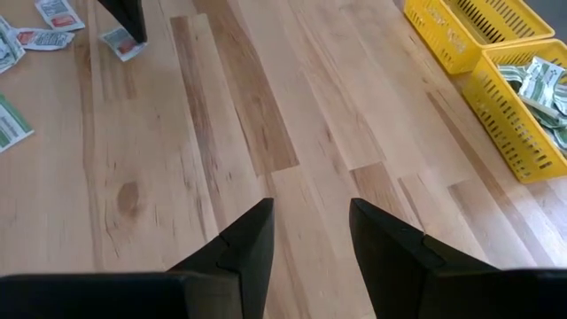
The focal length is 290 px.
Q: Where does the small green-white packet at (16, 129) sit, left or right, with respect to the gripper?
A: left
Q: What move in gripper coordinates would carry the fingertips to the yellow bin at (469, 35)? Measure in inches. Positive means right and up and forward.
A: [7.2, 2.9, 9.5]
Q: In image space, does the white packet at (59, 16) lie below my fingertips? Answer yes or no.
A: No
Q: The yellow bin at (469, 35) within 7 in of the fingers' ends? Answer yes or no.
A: No
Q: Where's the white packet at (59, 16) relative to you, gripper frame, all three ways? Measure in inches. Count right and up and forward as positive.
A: [-10.9, 3.8, 10.5]
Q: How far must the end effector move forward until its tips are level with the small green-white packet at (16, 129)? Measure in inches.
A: 6.0
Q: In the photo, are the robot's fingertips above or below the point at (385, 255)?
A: Above
